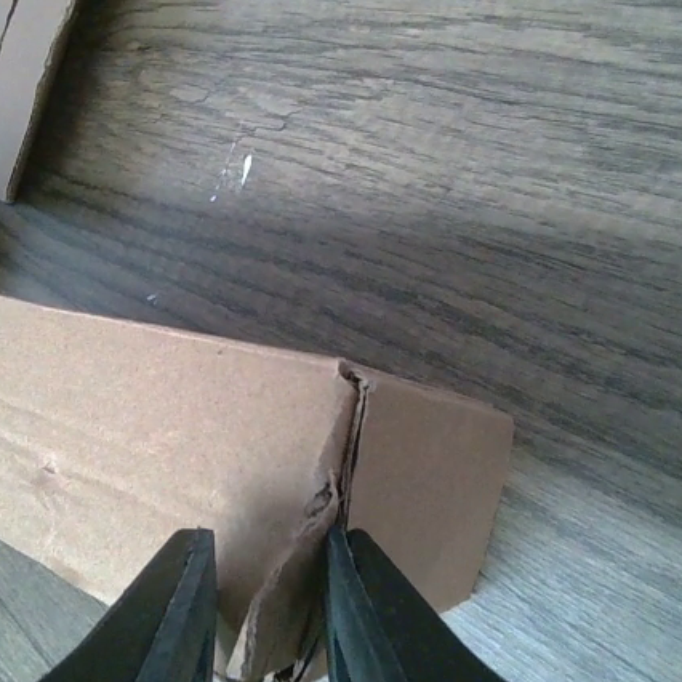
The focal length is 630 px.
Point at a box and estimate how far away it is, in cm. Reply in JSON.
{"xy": [84, 436], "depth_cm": 12.2}
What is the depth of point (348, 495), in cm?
9.7
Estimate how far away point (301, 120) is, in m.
0.22
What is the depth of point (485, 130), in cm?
18.4
